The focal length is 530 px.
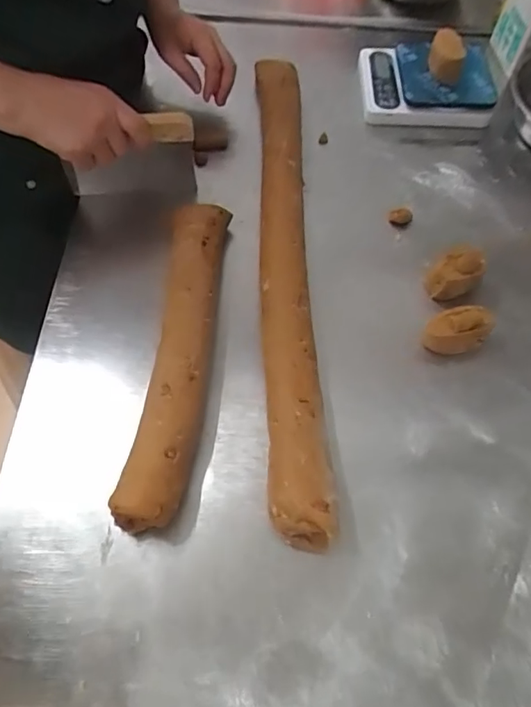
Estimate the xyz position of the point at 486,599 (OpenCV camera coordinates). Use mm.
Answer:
(185, 206, 444)

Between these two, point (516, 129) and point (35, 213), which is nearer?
point (35, 213)

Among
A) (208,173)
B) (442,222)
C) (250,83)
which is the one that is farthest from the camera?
(250,83)

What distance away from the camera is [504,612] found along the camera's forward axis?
17.35 inches

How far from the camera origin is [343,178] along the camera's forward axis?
693 millimetres

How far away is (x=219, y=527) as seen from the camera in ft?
1.55

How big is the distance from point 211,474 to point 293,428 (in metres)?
0.09

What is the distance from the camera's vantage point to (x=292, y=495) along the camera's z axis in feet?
1.44

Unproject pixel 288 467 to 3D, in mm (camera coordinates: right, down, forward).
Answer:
(19, 97, 451)

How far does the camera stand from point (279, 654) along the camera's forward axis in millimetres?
423

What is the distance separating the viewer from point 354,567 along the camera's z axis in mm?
452

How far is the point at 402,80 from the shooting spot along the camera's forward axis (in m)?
0.72

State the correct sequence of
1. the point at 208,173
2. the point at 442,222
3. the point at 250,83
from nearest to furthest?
the point at 442,222, the point at 208,173, the point at 250,83

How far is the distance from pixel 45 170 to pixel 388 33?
1.896 ft

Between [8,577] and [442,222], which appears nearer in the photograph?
[8,577]

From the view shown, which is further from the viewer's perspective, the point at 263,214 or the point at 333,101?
the point at 333,101

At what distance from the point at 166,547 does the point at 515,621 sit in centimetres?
29.9

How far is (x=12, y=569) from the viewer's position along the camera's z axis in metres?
0.45

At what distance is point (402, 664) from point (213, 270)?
39.9 centimetres

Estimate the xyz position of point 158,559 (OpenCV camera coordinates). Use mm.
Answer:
(-92, 178, 458)

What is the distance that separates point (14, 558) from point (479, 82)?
31.61 inches

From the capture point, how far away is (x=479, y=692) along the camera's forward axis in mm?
414

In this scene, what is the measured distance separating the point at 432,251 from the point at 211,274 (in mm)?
263
